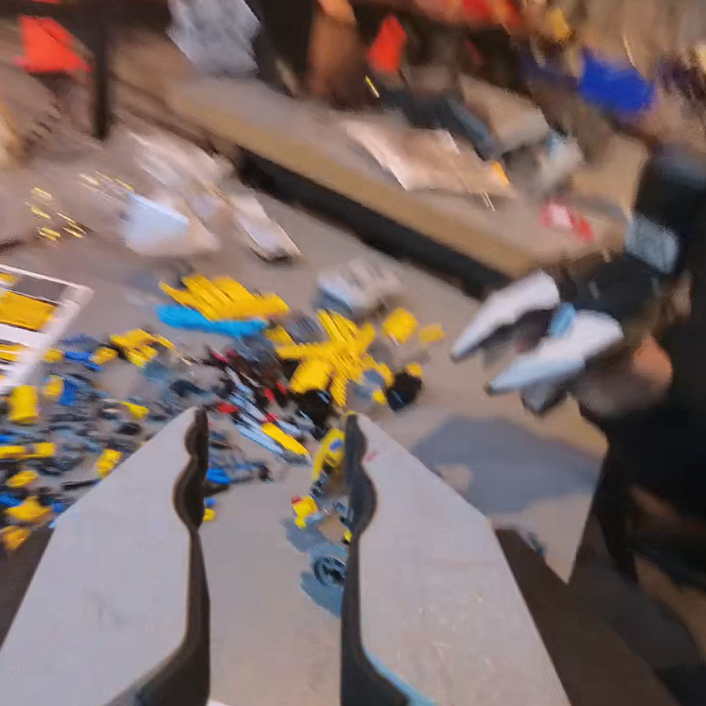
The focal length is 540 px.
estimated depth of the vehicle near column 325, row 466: 0.367m
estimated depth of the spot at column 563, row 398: 0.443m
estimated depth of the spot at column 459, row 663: 0.066m
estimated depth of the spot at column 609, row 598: 0.502m
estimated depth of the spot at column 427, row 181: 0.798m
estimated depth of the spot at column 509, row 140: 0.962m
